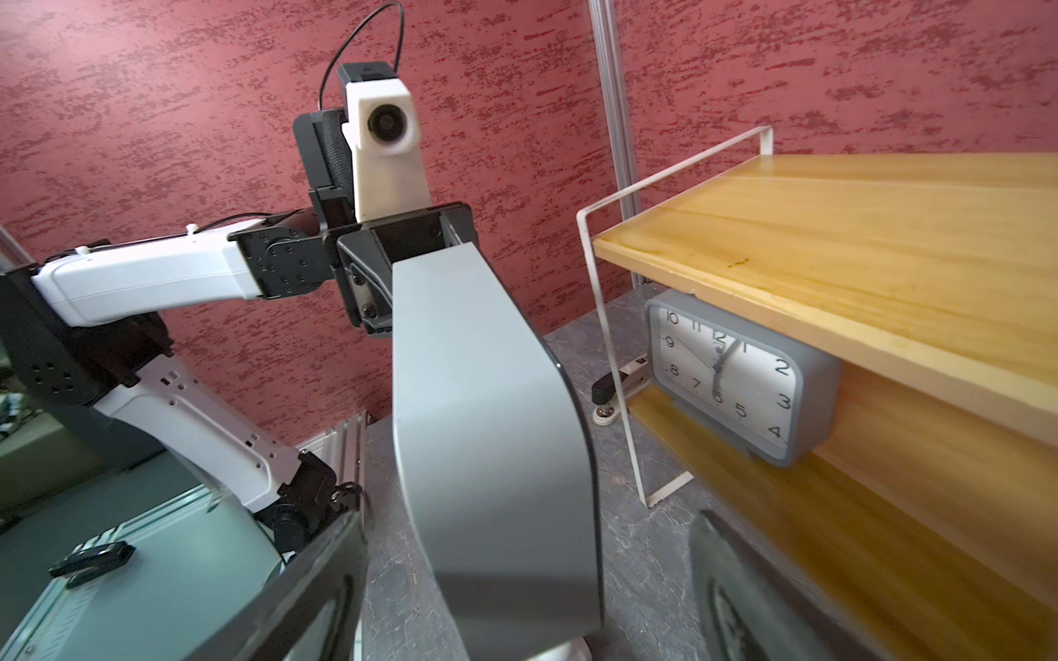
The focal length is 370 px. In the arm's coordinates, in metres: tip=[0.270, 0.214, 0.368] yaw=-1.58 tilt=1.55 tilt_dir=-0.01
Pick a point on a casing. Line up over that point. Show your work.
Casing: pixel (492, 428)
Spot straight below the gripper: (525, 535)
Offset right in the picture ≈ 0.002 m
Offset up in the picture ≈ 0.001 m
Picture right, in the arm's axes = (cos(yaw), sin(yaw)) = (cos(-1.58), sin(-1.58)) = (-0.009, -1.000)
Picture up, in the arm's axes = (-sin(yaw), cos(yaw)) = (1.000, -0.009)
Move = offset right * picture right + offset up * picture up = 0.002 * (-0.009, -1.000) + 0.001 * (1.000, -0.009) = (0.001, -0.002) m
New position = tip + move = (0.270, 0.214) + (0.001, -0.002) = (0.271, 0.212) m
Distance to move = sqrt(0.001^2 + (-0.002)^2) = 0.002 m
Lined up to begin with (within 0.02 m)? 0.002 < 0.02, so yes
